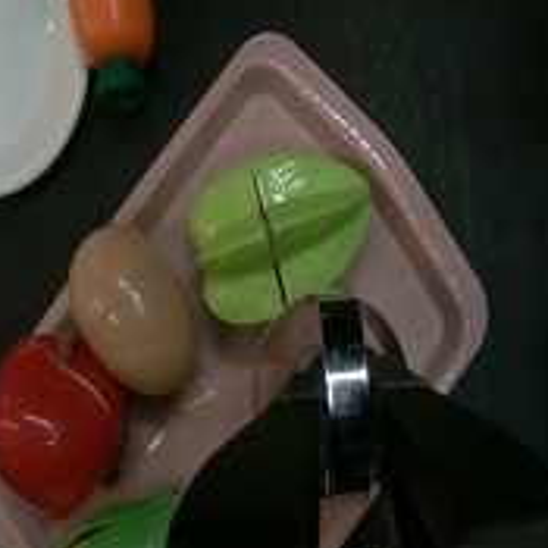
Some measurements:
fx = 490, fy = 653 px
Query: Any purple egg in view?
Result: no
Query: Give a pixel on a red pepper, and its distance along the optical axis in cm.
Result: (51, 421), 19.3 cm
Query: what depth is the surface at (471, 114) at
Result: Around 23.7 cm.
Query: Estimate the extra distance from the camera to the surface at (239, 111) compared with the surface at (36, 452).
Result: By about 4.9 cm.
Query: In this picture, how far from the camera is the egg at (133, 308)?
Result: Its depth is about 19.7 cm.
